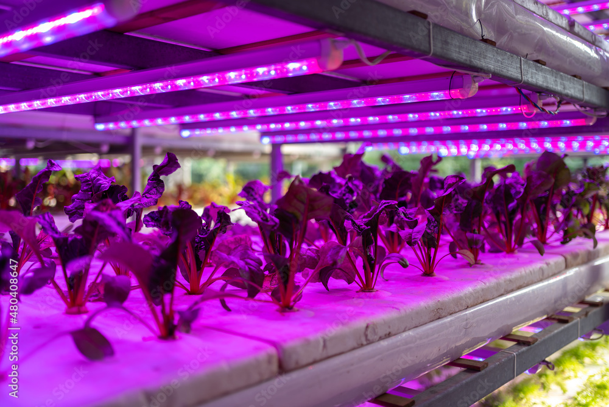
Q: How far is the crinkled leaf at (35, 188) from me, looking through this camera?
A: 141.6 cm
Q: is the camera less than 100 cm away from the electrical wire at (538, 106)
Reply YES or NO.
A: NO
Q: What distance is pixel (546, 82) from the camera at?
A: 146.2 cm
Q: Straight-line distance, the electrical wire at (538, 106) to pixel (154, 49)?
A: 77.4 cm
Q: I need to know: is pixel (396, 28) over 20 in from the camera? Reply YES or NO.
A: YES
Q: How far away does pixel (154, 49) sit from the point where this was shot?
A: 145.0 cm
